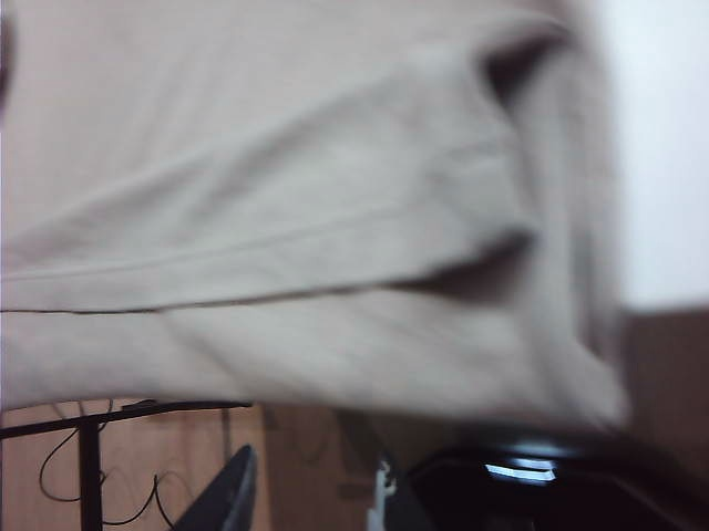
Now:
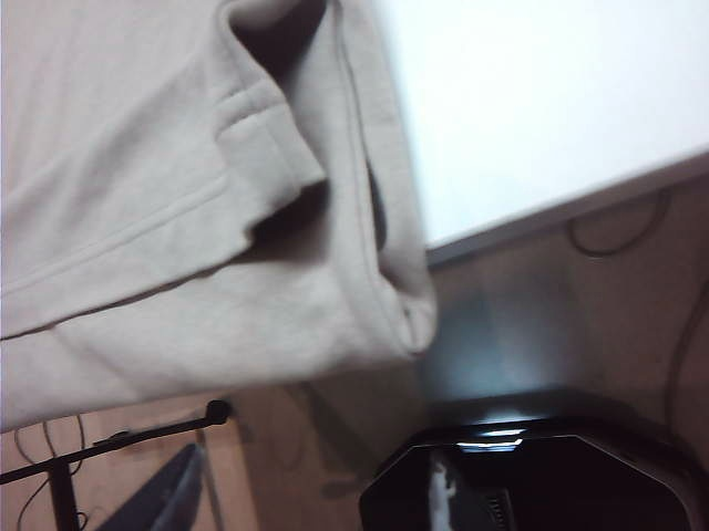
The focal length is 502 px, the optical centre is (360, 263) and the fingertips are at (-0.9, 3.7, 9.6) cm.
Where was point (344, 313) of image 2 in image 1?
[523, 366]
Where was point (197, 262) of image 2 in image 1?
[343, 279]
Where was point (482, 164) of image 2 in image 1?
out of view
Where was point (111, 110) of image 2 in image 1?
[263, 111]
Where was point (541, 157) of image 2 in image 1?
out of view
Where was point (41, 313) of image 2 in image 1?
[151, 296]
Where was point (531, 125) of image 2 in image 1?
out of view
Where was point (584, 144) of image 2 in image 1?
out of view
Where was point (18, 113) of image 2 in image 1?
[154, 97]
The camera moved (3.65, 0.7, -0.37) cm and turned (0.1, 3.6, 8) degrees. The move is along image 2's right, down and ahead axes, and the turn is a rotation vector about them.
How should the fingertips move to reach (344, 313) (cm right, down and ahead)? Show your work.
Same point in image 1: (523, 366)
Lens distortion: small
Without the rotation = (523, 366) rotated by (-0.1, -3.6, -8) degrees = (501, 344)
Shift in x = 501 - 344 = 157 px
Pixels from centre = 501 - 360 = 141 px
Depth = (focal length * move right - pixels from centre * move ahead) / shift = (502 * 3.65 - 141 * (-0.37)) / 157 = (1832.3 - (-52.17)) / 157 = 1884.47 / 157 = 12.0 cm
Right of the camera = (x - centre x) * depth / focal length = (344 - 360) * 12.0 / 502 = -0.4 cm
Down from the camera = (y - centre y) * depth / focal length = (313 - 263) * 12.0 / 502 = 1.2 cm
From the fingertips = (right, down, depth) - fingertips = (-0.4, 1.2, 12.0) - (-0.9, 3.7, 9.6) = (0.5, -2.5, 2.4) cm
Is that point where the fingertips would close? no
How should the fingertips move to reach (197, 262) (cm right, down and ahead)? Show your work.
Same point in image 1: (343, 279)
Lens distortion: small
Without the rotation = (343, 279) rotated by (-0.1, -3.6, -8) degrees = (314, 284)
Shift in x = 314 - 197 = 117 px
Pixels from centre = 314 - 360 = -46 px
Depth = (focal length * move right - pixels from centre * move ahead) / shift = (502 * 3.65 - (-46) * (-0.37)) / 117 = (1832.3 - 17.02) / 117 = 1815.28 / 117 = 15.5 cm
Right of the camera = (x - centre x) * depth / focal length = (197 - 360) * 15.5 / 502 = -5.0 cm
Down from the camera = (y - centre y) * depth / focal length = (262 - 263) * 15.5 / 502 = 0.0 cm
From the fingertips = (right, down, depth) - fingertips = (-5.0, 0.0, 15.5) - (-0.9, 3.7, 9.6) = (-4.1, -3.7, 5.9) cm
Is that point where the fingertips would close? no
